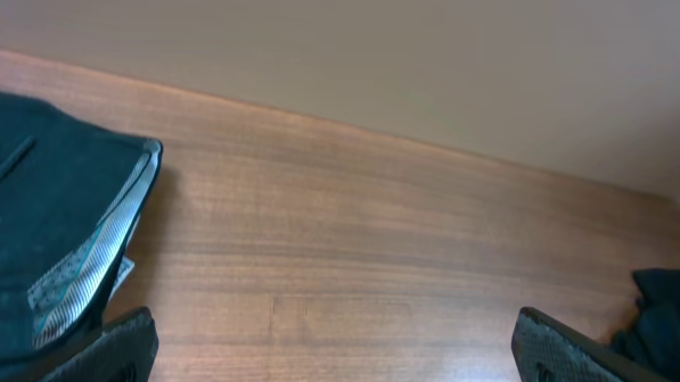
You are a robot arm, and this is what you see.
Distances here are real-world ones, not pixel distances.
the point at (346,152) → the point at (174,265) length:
11 inches
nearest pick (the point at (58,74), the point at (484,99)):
the point at (58,74)
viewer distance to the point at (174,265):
15 inches
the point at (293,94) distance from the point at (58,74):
11 inches
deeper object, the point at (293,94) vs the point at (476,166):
the point at (476,166)
